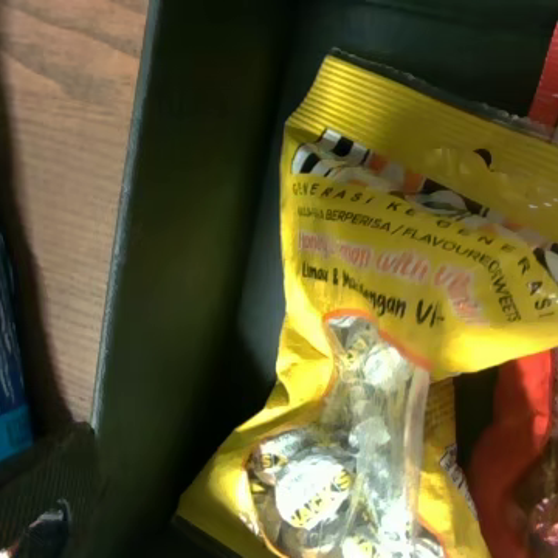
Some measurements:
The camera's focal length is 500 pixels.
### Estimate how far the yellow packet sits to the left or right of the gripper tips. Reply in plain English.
My estimate is 3.0 cm to the right.

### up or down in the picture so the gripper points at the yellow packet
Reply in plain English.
It has to go up to point at the yellow packet.

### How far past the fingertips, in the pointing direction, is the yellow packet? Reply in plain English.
About 2.8 cm, forward only.

